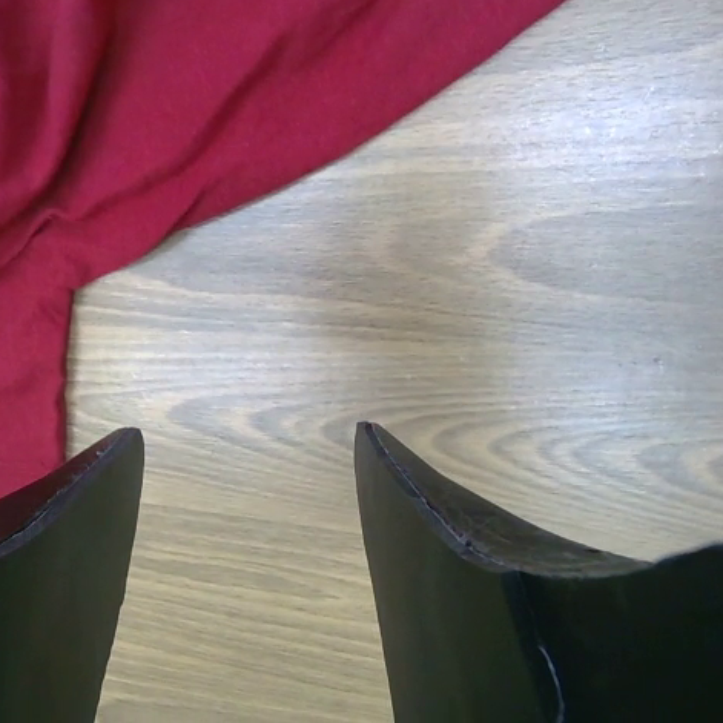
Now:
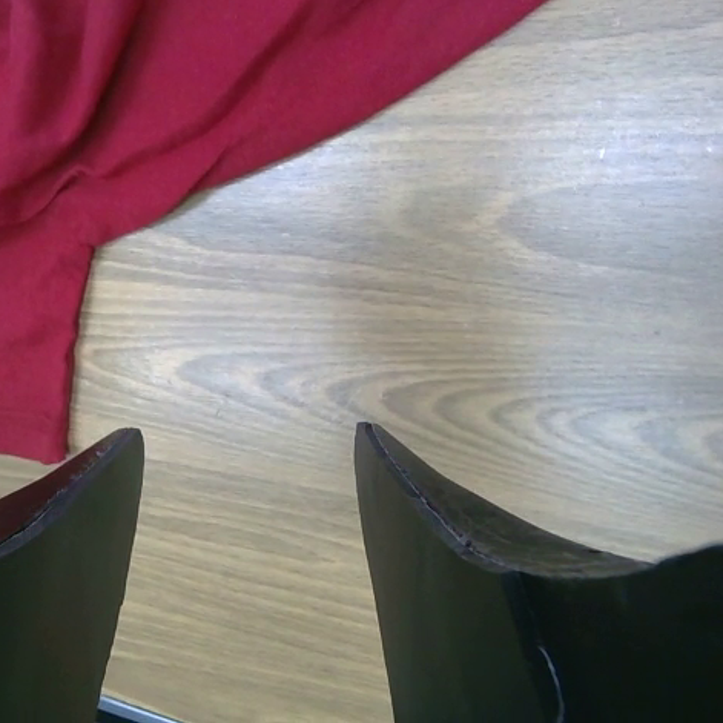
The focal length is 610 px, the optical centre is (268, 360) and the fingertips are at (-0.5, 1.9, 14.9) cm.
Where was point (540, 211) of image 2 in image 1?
[532, 241]
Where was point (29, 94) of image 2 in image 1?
out of view
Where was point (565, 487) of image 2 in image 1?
[570, 516]
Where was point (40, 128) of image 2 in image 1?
[10, 174]
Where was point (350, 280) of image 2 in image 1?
[341, 317]
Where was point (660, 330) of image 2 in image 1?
[660, 357]
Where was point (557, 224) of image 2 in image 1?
[550, 255]
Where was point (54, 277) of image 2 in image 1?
[36, 322]
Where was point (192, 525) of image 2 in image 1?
[192, 567]
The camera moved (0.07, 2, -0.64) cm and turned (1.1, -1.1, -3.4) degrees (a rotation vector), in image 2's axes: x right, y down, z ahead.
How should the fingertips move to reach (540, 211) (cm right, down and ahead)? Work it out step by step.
In image 1: (532, 241)
Lens distortion: small
Corrected for the turn = (532, 241) rotated by (-1.1, 1.1, 3.4) degrees = (551, 268)
Disparity in y = 268 - 211 = 57 px
Pixels from centre = 268 - 360 = -92 px
Depth = (focal length * move down - pixels from centre * move ahead) / disparity = (610 * 2 - (-92) * (-0.64)) / 57 = (1220 - 58.88) / 57 = 1161.12 / 57 = 20.4 cm
Right of the camera: about 9.2 cm
Down from the camera: about -5.1 cm
From the fingertips = (right, down, depth) - fingertips = (9.2, -5.1, 20.4) - (-0.5, 1.9, 14.9) = (9.7, -7.0, 5.5) cm
Would the fingertips close on that exact spot? no
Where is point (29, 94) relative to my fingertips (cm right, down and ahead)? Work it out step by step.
In image 1: out of view, so can't triangulate
Depth by eye: about 22.5 cm
Right of the camera = (x - centre x) * depth / focal length = (29 - 268) * 22.5 / 610 = -8.8 cm
Down from the camera = (y - centre y) * depth / focal length = (94 - 360) * 22.5 / 610 = -9.8 cm
From the fingertips = (right, down, depth) - fingertips = (-8.8, -9.8, 22.5) - (-0.5, 1.9, 14.9) = (-8.3, -11.7, 7.6) cm
Would the fingertips close on that exact spot? no
